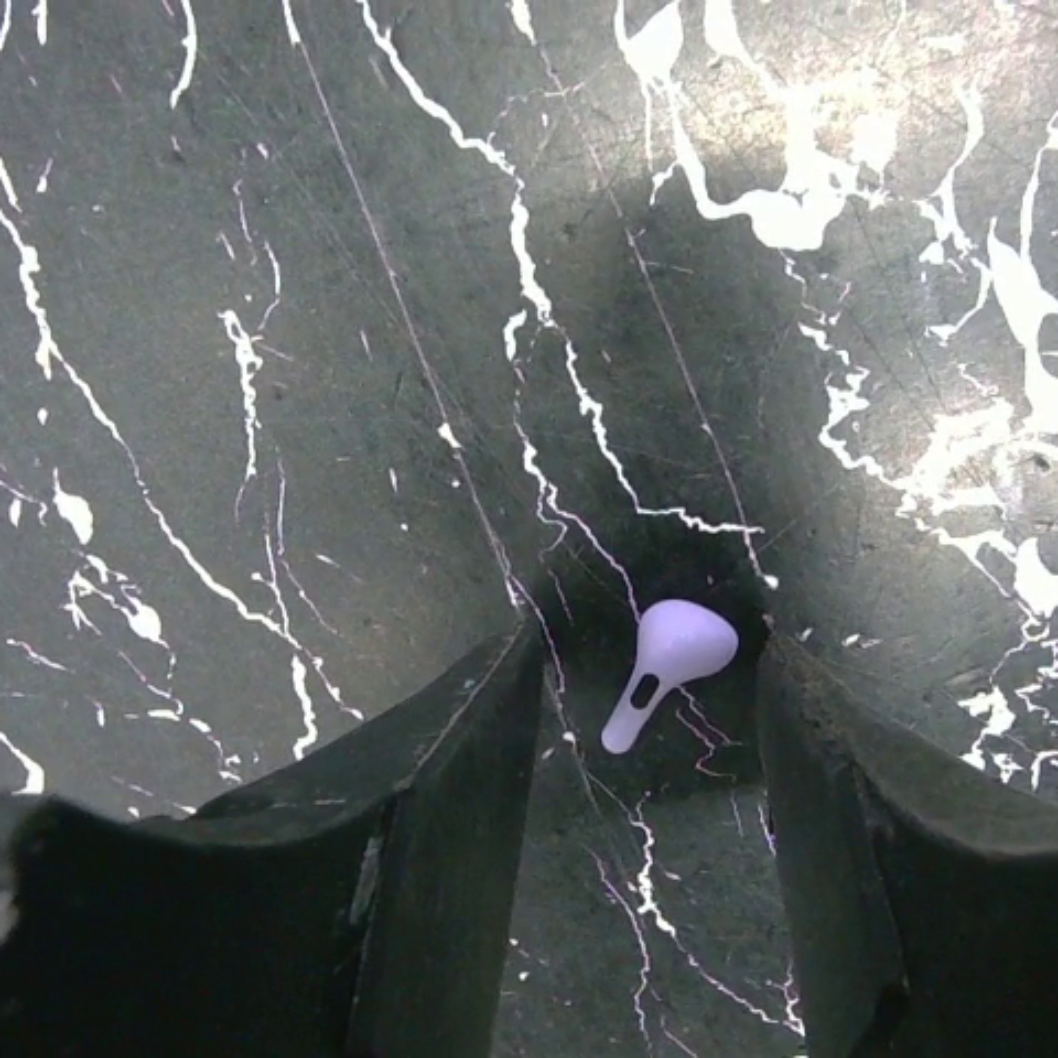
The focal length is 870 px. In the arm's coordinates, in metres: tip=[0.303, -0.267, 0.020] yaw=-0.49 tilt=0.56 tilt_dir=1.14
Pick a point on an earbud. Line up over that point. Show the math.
Earbud: pixel (688, 640)
Where the gripper would land: (645, 644)
Gap right in the picture ≈ 0.007 m
Gap up in the picture ≈ 0.005 m
Picture right, in the arm's axes = (cos(yaw), sin(yaw)) = (cos(-0.49), sin(-0.49)) = (0.882, -0.471)
Picture up, in the arm's axes = (-sin(yaw), cos(yaw)) = (0.471, 0.882)
Move = gap right × picture right + gap up × picture up = 0.007 × (0.882, -0.471) + 0.005 × (0.471, 0.882) = (0.009, 0.001) m
New position = tip + move = (0.303, -0.267) + (0.009, 0.001) = (0.312, -0.266) m
Length of the move = √(0.009² + 0.001²) = 0.009 m
Already lined up (within 0.02 m)? 0.009 < 0.02, so yes
